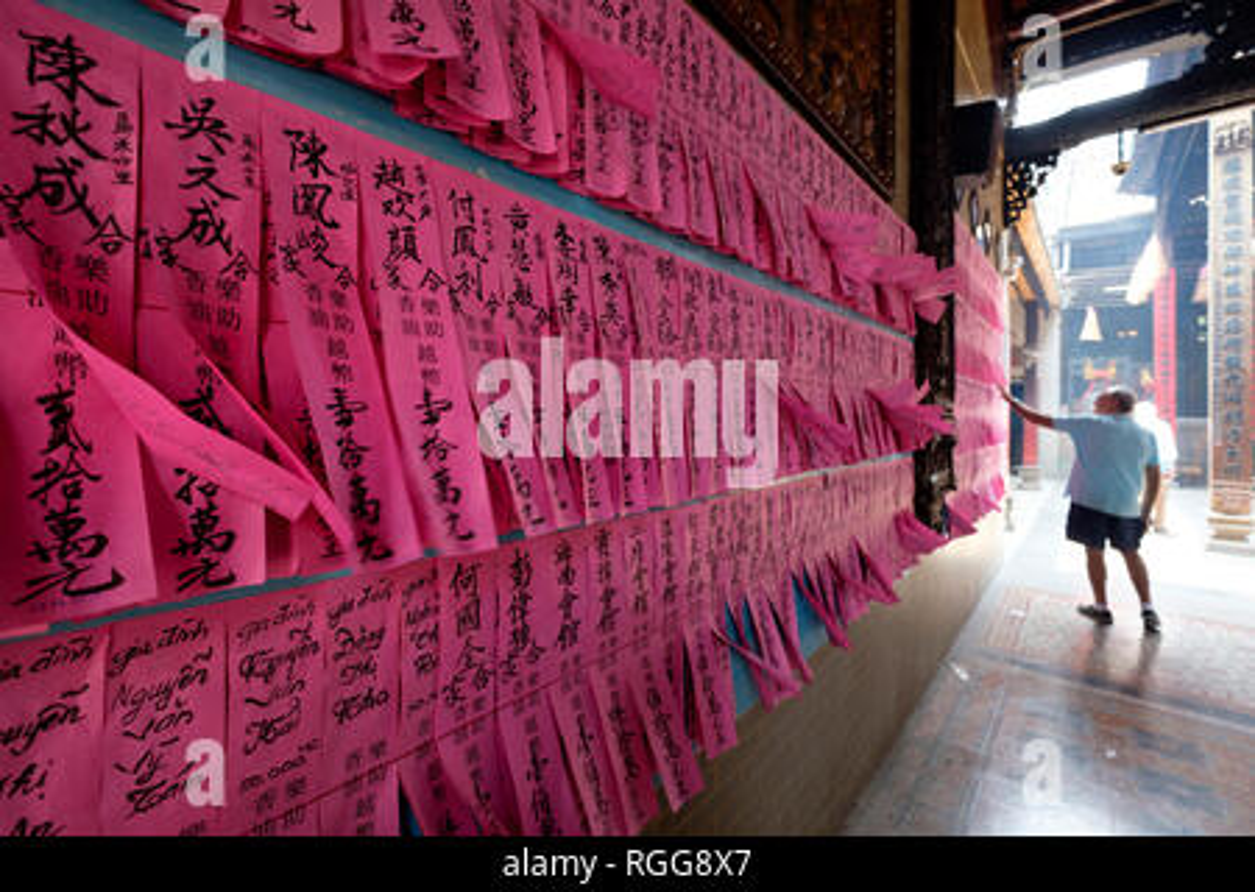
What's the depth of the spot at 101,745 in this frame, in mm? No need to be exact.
689 mm

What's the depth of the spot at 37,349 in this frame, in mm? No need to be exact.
628 mm

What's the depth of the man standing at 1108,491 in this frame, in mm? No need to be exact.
4109 mm

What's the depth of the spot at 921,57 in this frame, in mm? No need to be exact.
2638 mm

